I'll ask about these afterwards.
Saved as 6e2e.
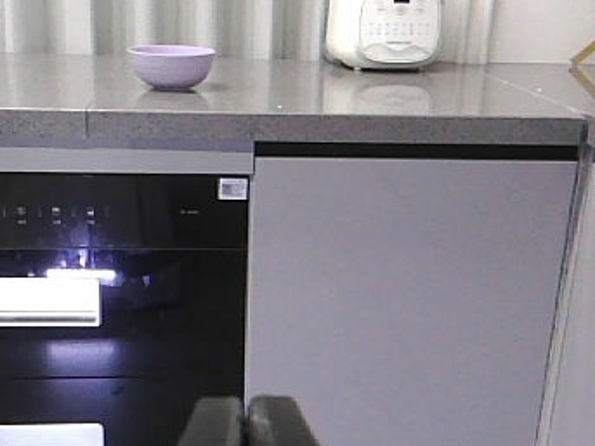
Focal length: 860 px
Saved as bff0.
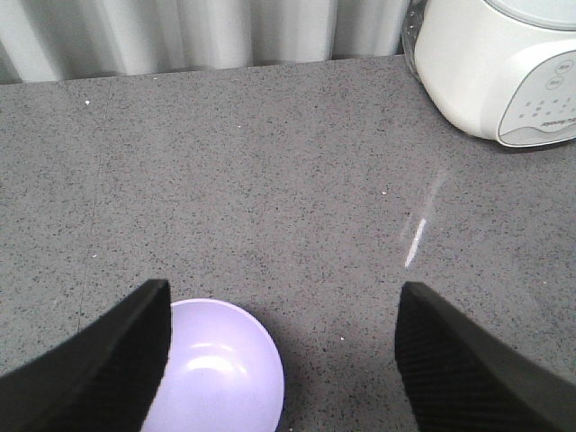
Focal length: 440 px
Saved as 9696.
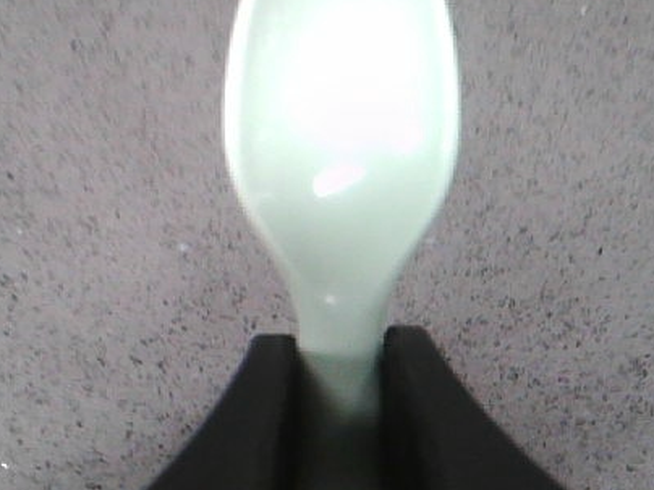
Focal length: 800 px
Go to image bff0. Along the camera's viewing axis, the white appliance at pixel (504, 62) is 0.44m out.
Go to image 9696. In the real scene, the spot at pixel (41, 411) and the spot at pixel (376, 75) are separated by 0.27m, point to point.
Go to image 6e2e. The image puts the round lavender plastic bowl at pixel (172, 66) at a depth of 1.28m.
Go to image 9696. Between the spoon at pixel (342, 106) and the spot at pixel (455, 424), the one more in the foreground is the spot at pixel (455, 424).
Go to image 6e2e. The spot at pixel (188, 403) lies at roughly 1.31m from the camera.
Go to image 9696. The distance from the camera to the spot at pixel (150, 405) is 0.34m.
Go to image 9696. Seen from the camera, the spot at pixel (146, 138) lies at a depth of 0.39m.
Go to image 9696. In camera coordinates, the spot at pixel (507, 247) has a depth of 0.36m.
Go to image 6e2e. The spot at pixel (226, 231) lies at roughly 1.23m from the camera.
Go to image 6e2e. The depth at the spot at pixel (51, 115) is 1.14m.
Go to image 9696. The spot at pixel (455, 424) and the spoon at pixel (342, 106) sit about 0.05m from each other.
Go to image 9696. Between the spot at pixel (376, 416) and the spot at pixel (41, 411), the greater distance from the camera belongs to the spot at pixel (41, 411).
